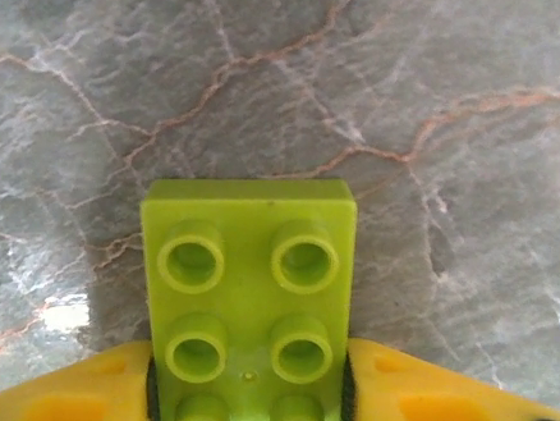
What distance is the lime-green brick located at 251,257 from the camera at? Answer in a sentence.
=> Its depth is about 3.0 in.
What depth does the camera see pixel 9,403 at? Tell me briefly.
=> Estimated at 2.7 in.
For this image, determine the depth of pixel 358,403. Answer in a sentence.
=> I'd estimate 3.1 in.
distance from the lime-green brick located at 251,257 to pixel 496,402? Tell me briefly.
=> Around 1.6 in.
